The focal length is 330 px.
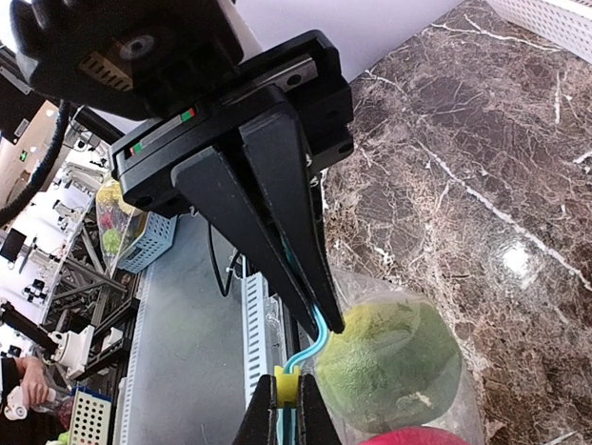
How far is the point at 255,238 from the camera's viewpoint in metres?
0.105

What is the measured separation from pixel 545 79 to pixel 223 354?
0.540m

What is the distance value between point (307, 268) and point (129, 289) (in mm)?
3501

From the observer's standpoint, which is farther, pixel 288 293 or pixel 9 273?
pixel 9 273

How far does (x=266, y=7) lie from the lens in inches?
19.24

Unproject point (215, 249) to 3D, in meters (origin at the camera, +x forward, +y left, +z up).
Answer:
(0.578, 0.146, -0.048)

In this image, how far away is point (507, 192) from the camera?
10.39 inches

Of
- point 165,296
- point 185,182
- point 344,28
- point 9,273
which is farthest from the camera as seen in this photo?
point 9,273

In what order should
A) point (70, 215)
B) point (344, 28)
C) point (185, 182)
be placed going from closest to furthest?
1. point (185, 182)
2. point (344, 28)
3. point (70, 215)

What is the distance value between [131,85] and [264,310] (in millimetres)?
374

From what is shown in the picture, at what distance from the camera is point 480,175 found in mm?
294

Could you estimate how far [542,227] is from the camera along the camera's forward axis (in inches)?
8.81

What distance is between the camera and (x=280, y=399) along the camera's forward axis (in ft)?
0.290

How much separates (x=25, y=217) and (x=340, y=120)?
3.904 metres

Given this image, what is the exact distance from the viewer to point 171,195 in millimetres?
123

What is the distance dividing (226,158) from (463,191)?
10.88 inches

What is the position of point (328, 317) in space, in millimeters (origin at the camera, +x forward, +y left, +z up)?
(108, -11, -32)

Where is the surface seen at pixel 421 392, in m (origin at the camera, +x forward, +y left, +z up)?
(0.129, -0.058, -0.078)

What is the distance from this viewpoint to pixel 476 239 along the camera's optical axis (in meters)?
0.267

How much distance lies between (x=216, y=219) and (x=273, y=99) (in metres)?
0.045

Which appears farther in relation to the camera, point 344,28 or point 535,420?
point 344,28

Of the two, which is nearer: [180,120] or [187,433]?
[180,120]

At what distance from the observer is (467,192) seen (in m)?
0.297
